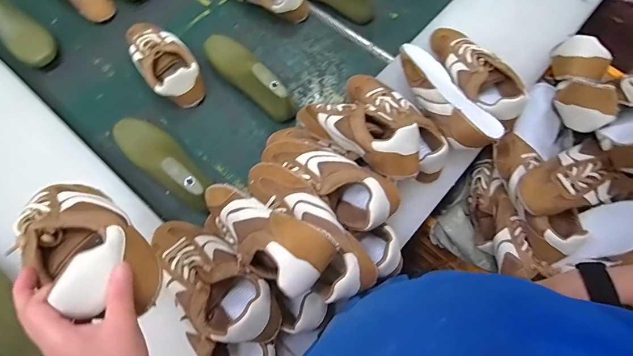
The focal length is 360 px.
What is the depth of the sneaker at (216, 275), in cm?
50.5
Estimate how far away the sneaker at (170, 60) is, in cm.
74.8
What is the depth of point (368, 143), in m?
0.54
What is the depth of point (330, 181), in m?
0.53
